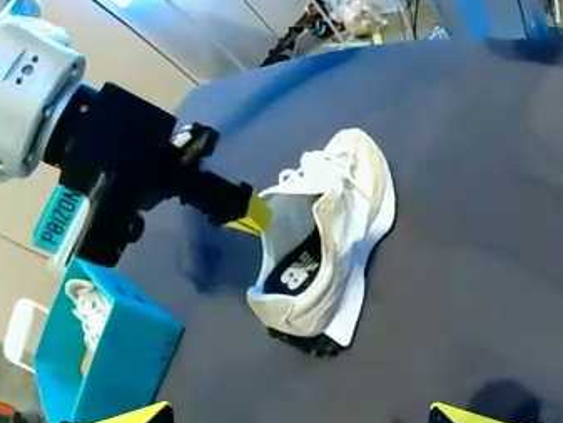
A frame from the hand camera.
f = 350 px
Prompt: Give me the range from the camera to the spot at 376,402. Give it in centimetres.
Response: 31.3 centimetres

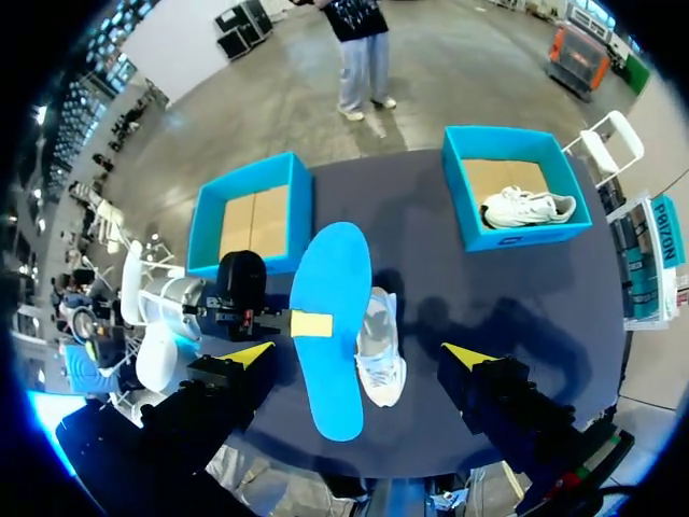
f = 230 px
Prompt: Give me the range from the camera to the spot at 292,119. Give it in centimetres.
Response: 182.8 centimetres

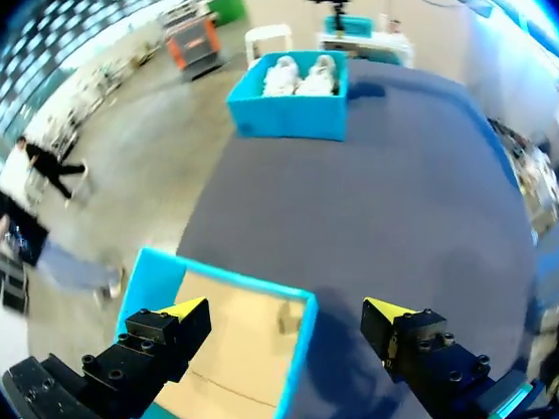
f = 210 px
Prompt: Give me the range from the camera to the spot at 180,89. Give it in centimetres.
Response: 296.1 centimetres

